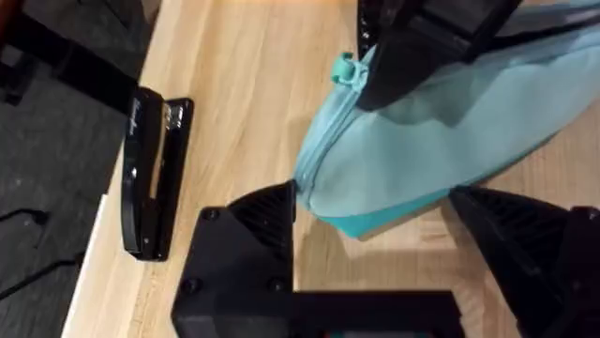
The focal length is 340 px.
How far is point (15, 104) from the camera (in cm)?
220.2
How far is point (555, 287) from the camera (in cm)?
10.7
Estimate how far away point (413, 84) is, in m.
0.144
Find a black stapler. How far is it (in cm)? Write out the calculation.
Location: (150, 174)
Endpoints: (136, 257), (163, 98)
Size in pixels = √((163 − 136)² + (257 − 98)²) = 161 px
True size ≈ 16.9 cm
Depth = focal length × true size ÷ size in pixels = 340 × 16.9 ÷ 161 = 35.7 cm
